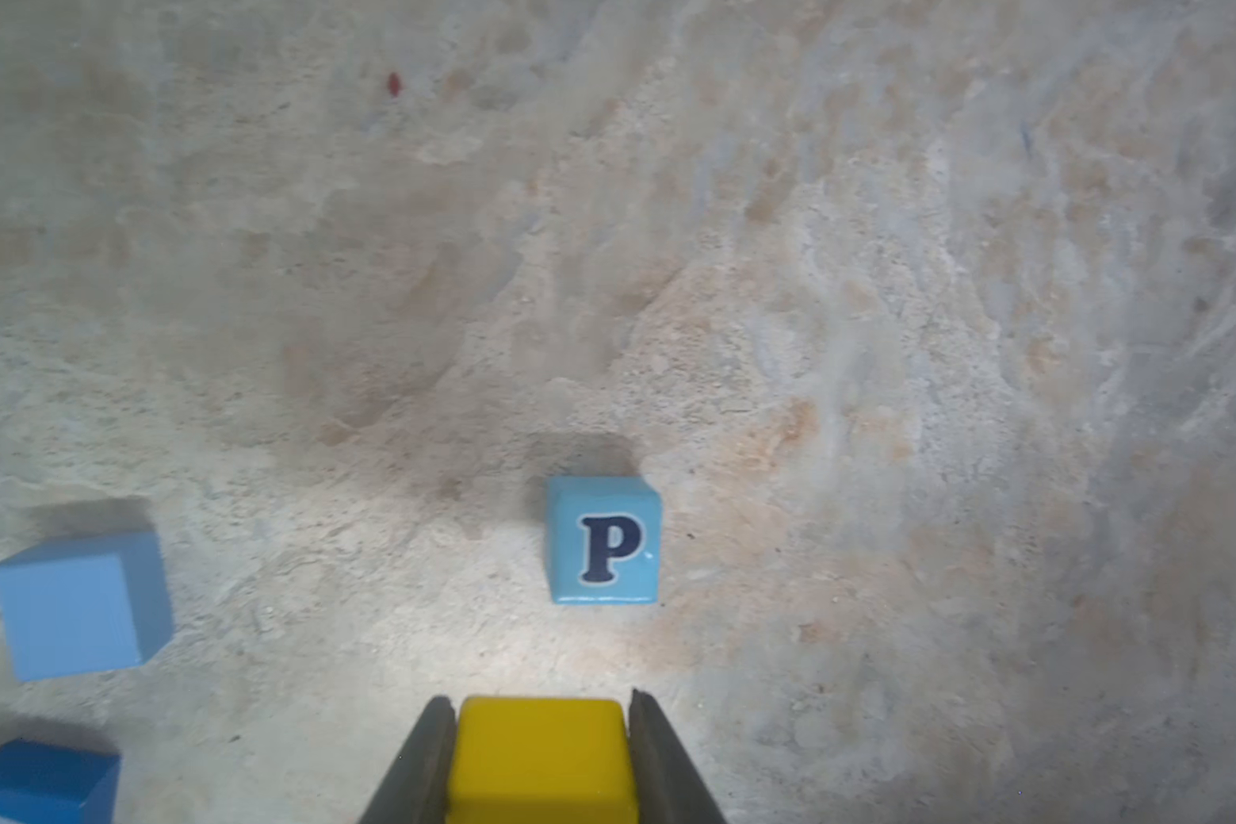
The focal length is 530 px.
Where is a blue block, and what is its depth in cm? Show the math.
Position in the image: (602, 512)
Endpoints: (548, 540), (660, 540)
Apparent size = 660 - 548 = 112 px
Actual size ≈ 2.9 cm
Distance from the camera = focal length · actual size / apparent size = 530 · 2.9 / 112 = 13.7 cm
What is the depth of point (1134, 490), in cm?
16.8
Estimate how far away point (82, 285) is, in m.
0.132
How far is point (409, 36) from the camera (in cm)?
13.1
